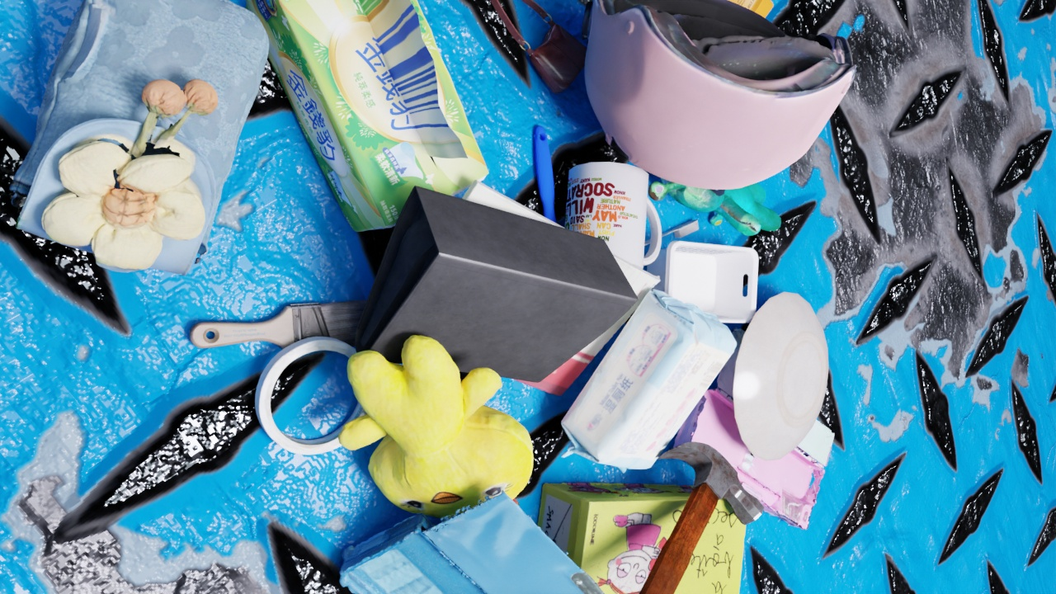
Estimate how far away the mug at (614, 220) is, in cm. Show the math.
Endpoints: (624, 163), (624, 261)
Physical size ≈ 9.2 cm
Apparent size = 261 - 163 = 98 px
Focal length ≈ 760 px
Distance from the camera = focal length × physical size / apparent size = 760 × 9.2 / 98 = 71.3 cm
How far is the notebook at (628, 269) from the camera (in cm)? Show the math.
Endpoints: (464, 191), (649, 290)
Physical size ≈ 18.0 cm
Apparent size = √((649 - 464)² + (290 - 191)²) = 210 px
Distance from the camera = focal length × physical size / apparent size = 760 × 18.0 / 210 = 65.1 cm
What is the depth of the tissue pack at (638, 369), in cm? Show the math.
Endpoints: (698, 308), (594, 460)
Physical size ≈ 17.4 cm
Apparent size = √((698 - 594)² + (460 - 308)²) = 184 px
Distance from the camera = focal length × physical size / apparent size = 760 × 17.4 / 184 = 71.9 cm
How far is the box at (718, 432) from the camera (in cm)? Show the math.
Endpoints: (691, 412), (816, 499)
Physical size ≈ 17.6 cm
Apparent size = √((816 - 691)² + (499 - 412)²) = 152 px
Distance from the camera = focal length × physical size / apparent size = 760 × 17.6 / 152 = 88.0 cm
